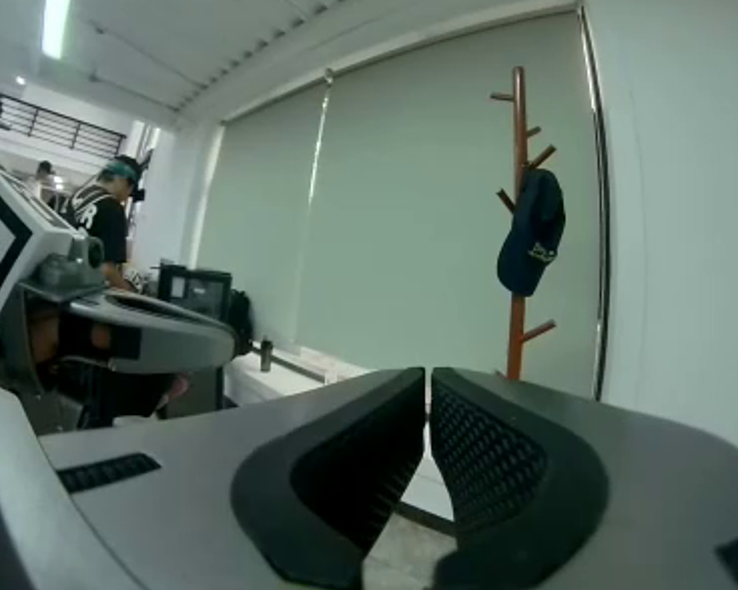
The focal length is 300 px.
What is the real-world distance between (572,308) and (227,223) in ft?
9.223

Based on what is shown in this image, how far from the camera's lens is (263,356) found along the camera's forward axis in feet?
7.624

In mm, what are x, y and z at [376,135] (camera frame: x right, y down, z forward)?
(12, -883, 1548)

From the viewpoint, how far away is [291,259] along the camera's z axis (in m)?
2.132

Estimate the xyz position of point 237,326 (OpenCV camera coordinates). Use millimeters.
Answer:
(-1103, 285, 2611)

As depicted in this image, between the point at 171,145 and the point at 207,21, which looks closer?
the point at 207,21

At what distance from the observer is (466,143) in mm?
1218

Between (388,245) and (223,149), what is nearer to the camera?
(388,245)

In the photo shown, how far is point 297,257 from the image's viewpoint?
2083 mm

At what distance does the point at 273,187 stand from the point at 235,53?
140.9 cm

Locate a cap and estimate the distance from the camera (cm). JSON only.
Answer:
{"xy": [534, 229], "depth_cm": 54.5}

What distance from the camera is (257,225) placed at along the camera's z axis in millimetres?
2398

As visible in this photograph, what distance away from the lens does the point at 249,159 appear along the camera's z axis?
8.053 ft

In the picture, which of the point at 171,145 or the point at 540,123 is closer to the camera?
the point at 540,123

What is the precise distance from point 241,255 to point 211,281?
0.814 m

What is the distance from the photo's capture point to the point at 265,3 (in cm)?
152.1

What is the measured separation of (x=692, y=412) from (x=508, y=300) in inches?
32.17

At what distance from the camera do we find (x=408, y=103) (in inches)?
54.70
